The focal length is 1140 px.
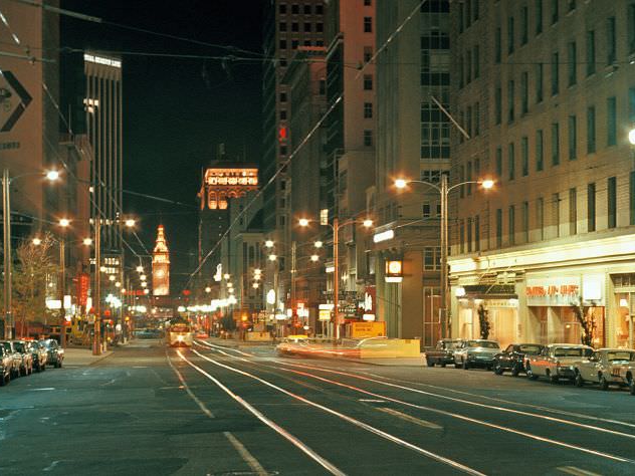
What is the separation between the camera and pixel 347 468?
14.9 metres

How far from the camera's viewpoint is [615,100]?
51509 mm

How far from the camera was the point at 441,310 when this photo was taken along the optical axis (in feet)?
185

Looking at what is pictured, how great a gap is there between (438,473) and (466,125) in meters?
61.4

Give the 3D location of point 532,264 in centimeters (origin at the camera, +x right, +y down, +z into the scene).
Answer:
(1159, 144, 6175)

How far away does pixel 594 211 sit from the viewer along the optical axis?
2119 inches

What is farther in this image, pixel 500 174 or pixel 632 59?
pixel 500 174

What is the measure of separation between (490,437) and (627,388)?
20798mm

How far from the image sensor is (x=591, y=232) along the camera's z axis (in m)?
53.8

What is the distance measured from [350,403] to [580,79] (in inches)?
1261

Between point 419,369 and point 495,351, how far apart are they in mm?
3655

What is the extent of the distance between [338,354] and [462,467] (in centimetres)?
5359

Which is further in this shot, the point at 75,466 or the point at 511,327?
the point at 511,327

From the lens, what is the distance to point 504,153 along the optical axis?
66079 mm

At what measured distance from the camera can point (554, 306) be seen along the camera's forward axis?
5980 cm

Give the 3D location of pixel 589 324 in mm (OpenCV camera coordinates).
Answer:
(12620, 4037, 53148)

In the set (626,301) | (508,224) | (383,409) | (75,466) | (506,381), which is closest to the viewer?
(75,466)

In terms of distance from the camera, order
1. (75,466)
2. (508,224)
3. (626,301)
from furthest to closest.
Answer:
(508,224), (626,301), (75,466)

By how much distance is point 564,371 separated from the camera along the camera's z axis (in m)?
40.7

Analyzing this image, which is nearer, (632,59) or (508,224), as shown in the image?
(632,59)

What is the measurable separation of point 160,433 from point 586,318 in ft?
121

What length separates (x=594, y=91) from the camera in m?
53.5

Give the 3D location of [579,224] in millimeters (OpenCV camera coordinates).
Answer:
(12621, -654, 55180)
